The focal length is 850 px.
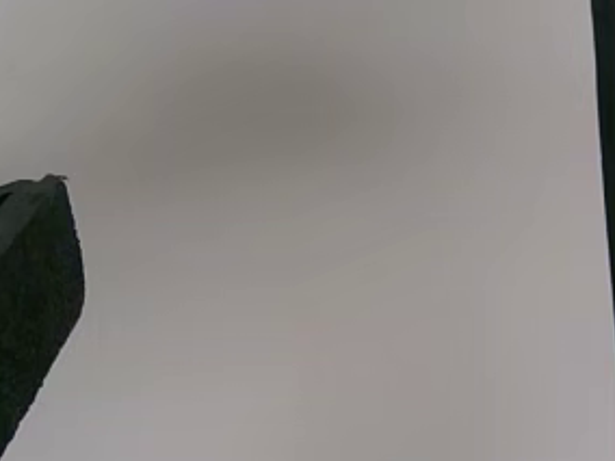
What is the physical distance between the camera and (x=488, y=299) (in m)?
0.43

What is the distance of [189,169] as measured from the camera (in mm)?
475

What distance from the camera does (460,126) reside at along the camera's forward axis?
0.47 metres

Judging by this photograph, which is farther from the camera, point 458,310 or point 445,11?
point 445,11

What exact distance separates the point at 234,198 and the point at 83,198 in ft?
0.27

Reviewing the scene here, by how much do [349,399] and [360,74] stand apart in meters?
0.18

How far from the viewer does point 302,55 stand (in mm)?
491

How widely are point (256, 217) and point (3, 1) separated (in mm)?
212

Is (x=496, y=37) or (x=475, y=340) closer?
(x=475, y=340)

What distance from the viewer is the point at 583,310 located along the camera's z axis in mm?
424

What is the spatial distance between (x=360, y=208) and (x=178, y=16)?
16.4cm

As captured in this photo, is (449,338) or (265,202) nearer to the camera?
(449,338)

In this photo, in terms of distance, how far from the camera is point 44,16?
0.52m

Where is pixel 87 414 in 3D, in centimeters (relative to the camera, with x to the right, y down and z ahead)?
(-10.4, 8.7, 43.9)

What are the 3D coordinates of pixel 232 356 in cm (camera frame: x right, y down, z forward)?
(-3.5, 6.1, 44.0)

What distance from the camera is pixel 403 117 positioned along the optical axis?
18.54 inches

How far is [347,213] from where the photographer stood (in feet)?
1.50

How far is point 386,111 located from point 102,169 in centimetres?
15.8

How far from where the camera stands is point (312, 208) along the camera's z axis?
1.509 feet

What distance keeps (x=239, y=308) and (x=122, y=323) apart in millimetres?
59

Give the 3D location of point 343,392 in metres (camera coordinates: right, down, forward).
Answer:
(0.019, 0.079, 0.427)
